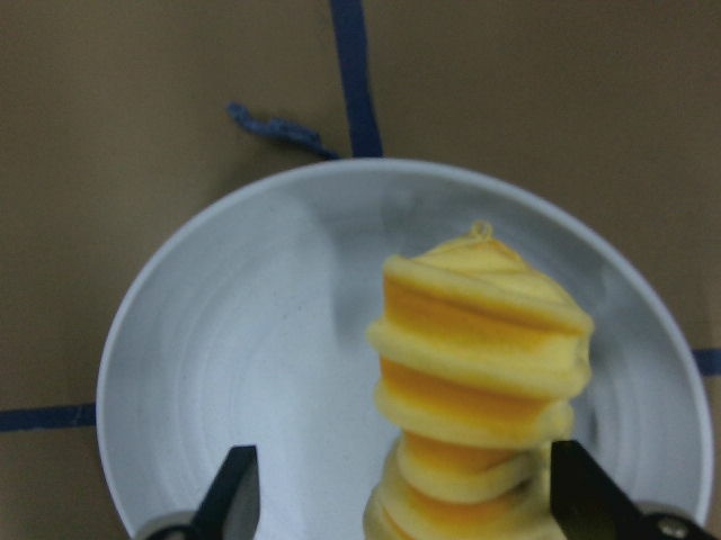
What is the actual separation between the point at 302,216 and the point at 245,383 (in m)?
0.074

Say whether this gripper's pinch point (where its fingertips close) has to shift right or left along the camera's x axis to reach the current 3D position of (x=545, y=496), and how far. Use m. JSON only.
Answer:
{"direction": "right", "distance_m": 0.041}

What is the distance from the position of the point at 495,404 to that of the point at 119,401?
138mm

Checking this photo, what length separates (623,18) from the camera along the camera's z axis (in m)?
0.162

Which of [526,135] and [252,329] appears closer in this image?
[526,135]

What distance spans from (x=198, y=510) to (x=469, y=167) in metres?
0.132

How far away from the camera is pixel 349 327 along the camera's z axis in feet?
0.655

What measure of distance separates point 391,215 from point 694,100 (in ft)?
0.338

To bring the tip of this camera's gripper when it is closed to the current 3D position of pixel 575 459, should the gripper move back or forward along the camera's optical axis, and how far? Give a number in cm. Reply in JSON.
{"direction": "back", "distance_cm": 2.7}

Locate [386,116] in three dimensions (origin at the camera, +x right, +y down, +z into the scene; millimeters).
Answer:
(8, -53, 180)

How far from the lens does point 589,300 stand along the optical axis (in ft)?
0.607

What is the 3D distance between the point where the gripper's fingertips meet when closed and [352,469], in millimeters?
62

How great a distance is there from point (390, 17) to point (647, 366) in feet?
0.493

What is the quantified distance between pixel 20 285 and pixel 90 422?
2.62 inches

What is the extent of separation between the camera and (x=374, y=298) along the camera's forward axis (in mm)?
196

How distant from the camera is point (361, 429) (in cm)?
20.9

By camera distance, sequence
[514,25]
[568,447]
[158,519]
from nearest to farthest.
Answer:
[568,447] → [514,25] → [158,519]

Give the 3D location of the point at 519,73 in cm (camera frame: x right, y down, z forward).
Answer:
(5.1, -6.4, 17.1)

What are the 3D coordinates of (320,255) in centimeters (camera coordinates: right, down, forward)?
(-1.6, -0.5, 19.3)

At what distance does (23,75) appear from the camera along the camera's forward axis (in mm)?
197

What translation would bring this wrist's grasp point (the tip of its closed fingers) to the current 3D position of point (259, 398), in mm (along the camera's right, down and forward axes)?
(-54, -5, 53)

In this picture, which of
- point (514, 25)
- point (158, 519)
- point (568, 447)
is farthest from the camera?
point (158, 519)

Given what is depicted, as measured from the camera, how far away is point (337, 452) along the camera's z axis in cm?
21.4

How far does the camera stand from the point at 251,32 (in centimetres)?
18.0

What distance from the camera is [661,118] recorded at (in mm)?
168

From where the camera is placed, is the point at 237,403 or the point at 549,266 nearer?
the point at 549,266

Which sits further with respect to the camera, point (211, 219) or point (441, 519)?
point (211, 219)
